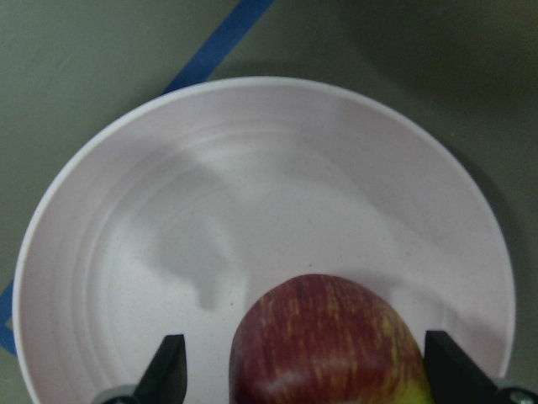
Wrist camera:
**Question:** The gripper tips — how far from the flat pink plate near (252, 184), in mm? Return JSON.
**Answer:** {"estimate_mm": 69}

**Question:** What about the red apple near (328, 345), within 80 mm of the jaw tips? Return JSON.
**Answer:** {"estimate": true}

